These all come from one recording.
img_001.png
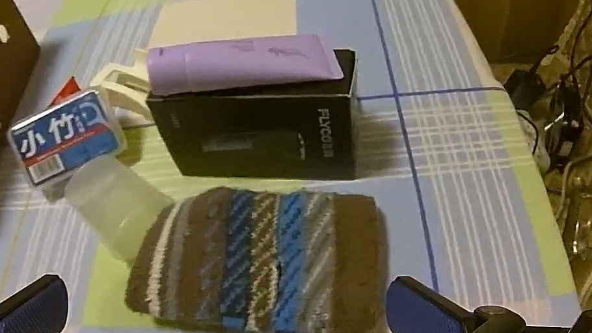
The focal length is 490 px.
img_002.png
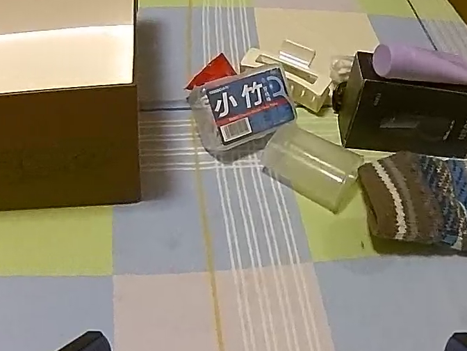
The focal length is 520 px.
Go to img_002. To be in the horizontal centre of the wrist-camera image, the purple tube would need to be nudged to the left.
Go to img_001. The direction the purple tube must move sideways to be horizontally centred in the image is right.
